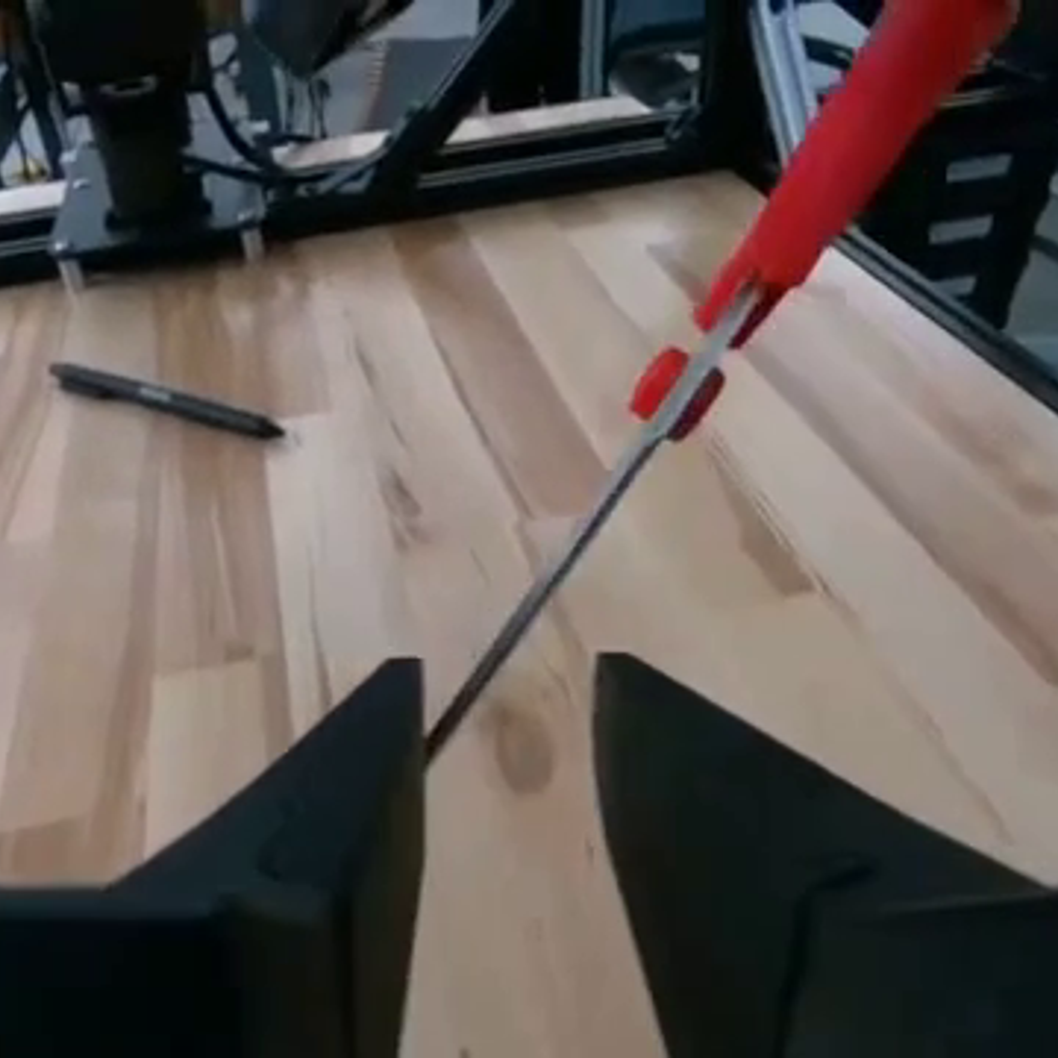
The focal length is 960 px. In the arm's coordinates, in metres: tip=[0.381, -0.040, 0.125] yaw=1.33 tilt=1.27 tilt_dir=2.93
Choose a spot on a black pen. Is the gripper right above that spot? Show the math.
Black pen: pixel (166, 404)
Spot straight below the gripper: below the image
Offset right in the image ≈ -0.149 m
Offset up in the image ≈ 0.313 m
Image right, in the arm's axes = (cos(yaw), sin(yaw)) = (cos(1.33), sin(1.33)) = (0.238, 0.971)
Image up, in the arm's axes = (-sin(yaw), cos(yaw)) = (-0.971, 0.238)
Move = offset right × image right + offset up × image up = -0.149 × (0.238, 0.971) + 0.313 × (-0.971, 0.238) = (-0.339, -0.070) m
Target = tip + move = (0.381, -0.040) + (-0.339, -0.070) = (0.042, -0.110) m
Distance to move = √((-0.339)² + (-0.070)²) = 0.346 m
Lined up (within 0.02 m)? 0.346 ≥ 0.02, so no
